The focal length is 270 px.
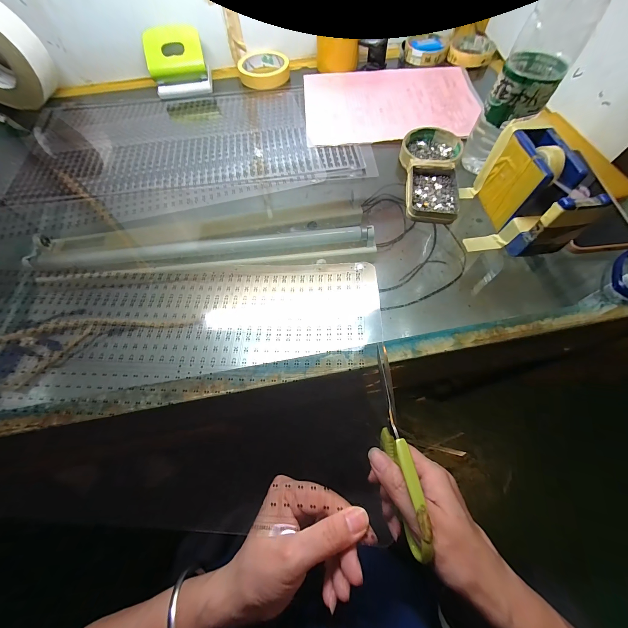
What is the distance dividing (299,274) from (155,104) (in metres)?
0.468

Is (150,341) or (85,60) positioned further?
(85,60)

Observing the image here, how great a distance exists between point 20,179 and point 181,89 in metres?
0.303

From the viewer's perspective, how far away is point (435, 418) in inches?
36.98

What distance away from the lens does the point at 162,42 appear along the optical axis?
0.450 metres

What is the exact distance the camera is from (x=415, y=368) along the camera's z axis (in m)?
0.960

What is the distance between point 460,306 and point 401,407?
22.85 inches

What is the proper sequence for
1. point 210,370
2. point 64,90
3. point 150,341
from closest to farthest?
1. point 210,370
2. point 150,341
3. point 64,90

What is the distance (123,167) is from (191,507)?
57.7 cm

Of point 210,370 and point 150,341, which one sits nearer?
point 210,370

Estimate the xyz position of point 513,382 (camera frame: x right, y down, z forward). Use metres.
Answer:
(0.727, 0.249, 0.966)

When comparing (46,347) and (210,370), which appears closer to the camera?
(210,370)

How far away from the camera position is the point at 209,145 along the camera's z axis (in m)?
0.421

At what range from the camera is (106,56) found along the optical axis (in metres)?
0.492

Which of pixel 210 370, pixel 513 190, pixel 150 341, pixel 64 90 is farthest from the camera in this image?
pixel 64 90

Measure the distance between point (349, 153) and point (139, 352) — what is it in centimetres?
40.6

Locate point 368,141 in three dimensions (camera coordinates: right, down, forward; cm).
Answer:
(8.6, -27.2, 41.8)

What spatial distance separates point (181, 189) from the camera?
14.82 inches

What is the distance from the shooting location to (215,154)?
0.410 meters

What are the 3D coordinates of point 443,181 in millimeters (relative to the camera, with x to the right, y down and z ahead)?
(178, -182, 366)

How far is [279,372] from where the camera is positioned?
0.264 metres

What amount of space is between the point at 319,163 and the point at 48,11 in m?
0.506

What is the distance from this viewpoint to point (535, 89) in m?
0.281
